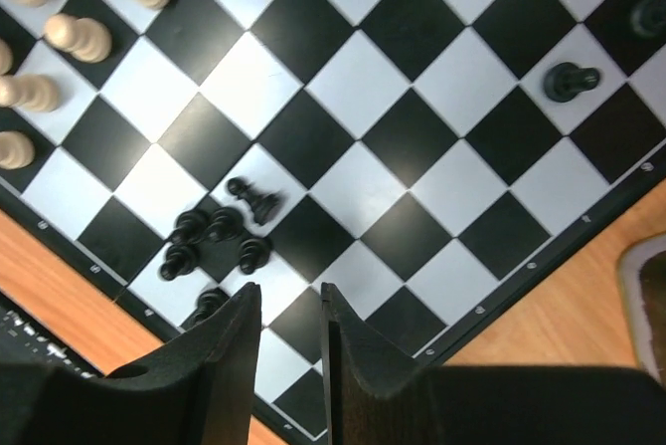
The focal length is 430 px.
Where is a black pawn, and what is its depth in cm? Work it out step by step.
Position in the image: (570, 80)
Endpoints: (544, 92), (593, 67)
Size in the image = √((593 - 544)² + (92 - 67)²) = 55 px
Actual size ≈ 2.1 cm
Distance from the camera = focal length × actual size / size in the image = 430 × 2.1 / 55 = 16.4 cm
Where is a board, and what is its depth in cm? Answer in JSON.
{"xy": [368, 104], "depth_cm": 18.2}
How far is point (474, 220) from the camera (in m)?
0.194
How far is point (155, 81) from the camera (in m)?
0.183
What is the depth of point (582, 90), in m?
0.162
